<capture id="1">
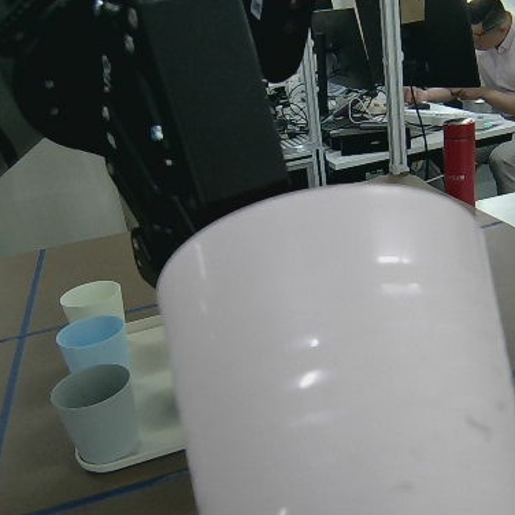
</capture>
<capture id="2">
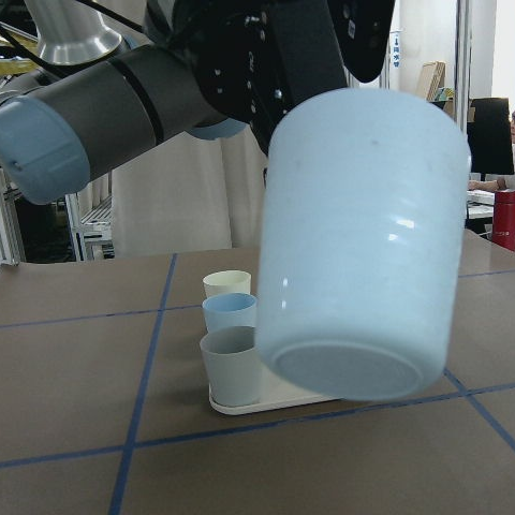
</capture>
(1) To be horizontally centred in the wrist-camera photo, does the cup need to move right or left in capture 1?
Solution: right
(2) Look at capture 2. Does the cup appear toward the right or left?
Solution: right
